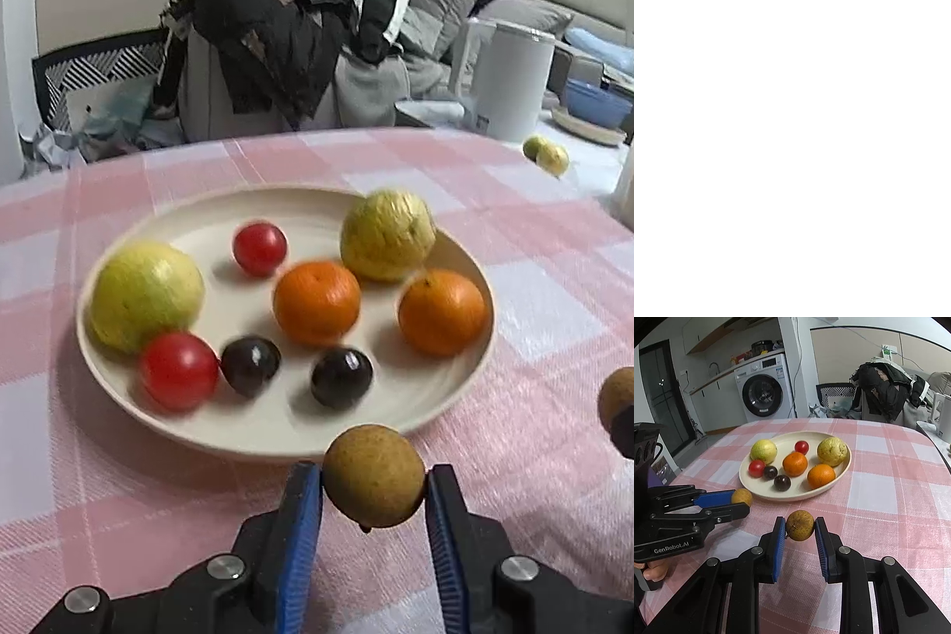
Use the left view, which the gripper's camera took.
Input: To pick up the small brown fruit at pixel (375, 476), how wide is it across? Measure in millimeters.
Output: ~28 mm
